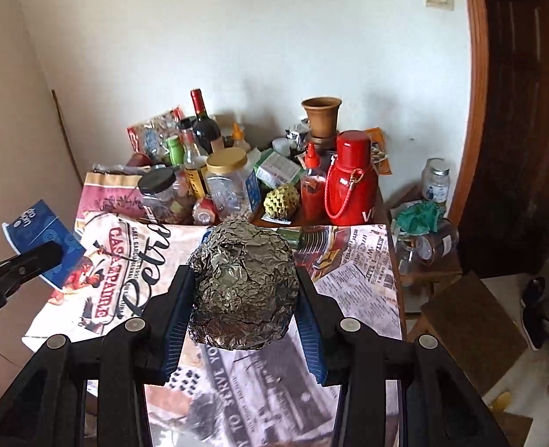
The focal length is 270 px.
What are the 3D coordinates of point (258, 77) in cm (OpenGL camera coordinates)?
(-3.6, 40.4, -67.0)

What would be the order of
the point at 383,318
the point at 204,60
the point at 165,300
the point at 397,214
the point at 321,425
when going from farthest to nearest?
1. the point at 397,214
2. the point at 204,60
3. the point at 383,318
4. the point at 321,425
5. the point at 165,300

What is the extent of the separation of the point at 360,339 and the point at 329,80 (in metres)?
0.73

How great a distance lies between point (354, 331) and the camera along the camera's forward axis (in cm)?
7.6

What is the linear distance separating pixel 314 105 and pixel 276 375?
506 millimetres

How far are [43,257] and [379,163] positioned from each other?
2.399ft

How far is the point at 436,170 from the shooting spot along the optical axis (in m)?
0.71

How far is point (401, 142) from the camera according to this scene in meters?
0.73

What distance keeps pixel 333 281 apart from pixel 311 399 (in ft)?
0.69

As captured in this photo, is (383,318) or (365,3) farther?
(365,3)

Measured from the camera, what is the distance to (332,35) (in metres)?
0.56

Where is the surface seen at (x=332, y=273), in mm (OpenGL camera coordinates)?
(105, -91, -473)

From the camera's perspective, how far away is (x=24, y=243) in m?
0.12

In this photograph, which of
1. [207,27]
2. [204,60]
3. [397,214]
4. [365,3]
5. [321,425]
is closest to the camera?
[321,425]

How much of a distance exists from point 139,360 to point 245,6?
30.03 inches

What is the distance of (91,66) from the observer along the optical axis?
2.137 feet

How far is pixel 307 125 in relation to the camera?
2.345 feet

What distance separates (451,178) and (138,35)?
1.12 metres

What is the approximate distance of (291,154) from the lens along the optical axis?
0.73 m

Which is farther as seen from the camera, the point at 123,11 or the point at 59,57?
the point at 59,57

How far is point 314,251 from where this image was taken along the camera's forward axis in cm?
51.7

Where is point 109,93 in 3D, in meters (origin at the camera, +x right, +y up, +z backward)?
(-0.563, 0.452, -0.721)

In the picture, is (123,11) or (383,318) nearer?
(383,318)
